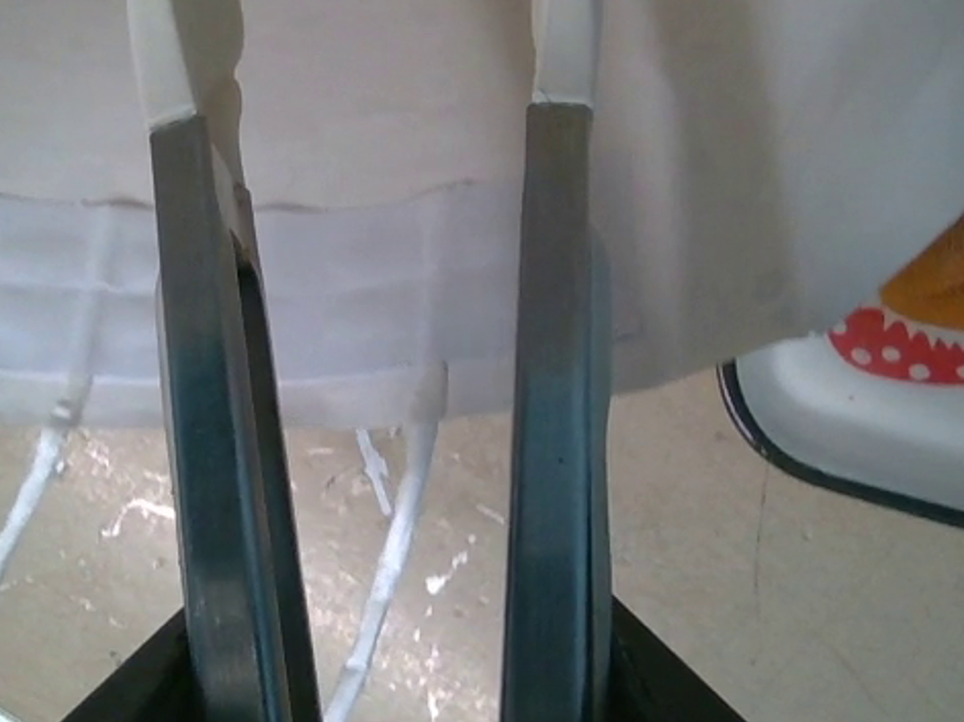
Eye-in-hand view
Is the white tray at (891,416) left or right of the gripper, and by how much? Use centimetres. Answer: 15.6 cm right
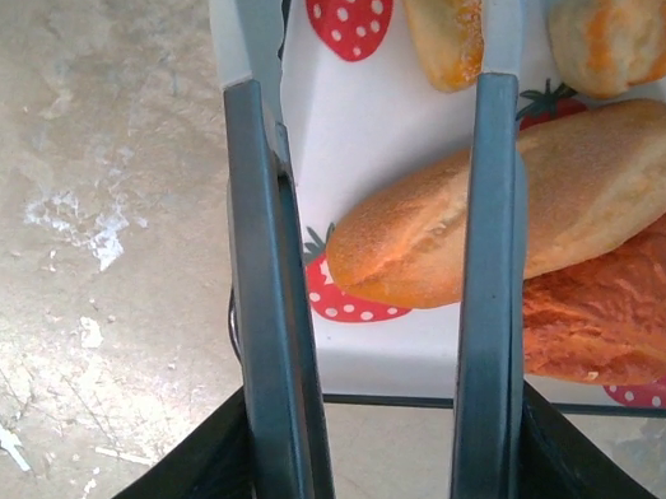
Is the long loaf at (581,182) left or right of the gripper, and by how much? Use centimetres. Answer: 8.7 cm right
